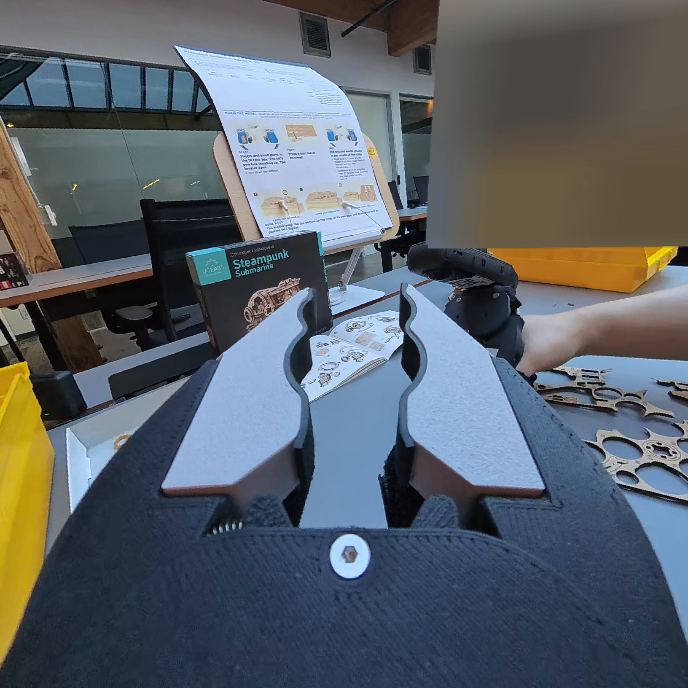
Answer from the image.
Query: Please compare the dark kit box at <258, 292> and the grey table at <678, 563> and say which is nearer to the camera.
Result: The grey table.
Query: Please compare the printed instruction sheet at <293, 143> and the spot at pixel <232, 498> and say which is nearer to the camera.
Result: The spot at pixel <232, 498>.
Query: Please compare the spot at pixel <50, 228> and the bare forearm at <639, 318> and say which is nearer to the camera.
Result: The bare forearm at <639, 318>.
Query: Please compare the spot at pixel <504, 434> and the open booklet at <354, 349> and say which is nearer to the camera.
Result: The spot at pixel <504, 434>.
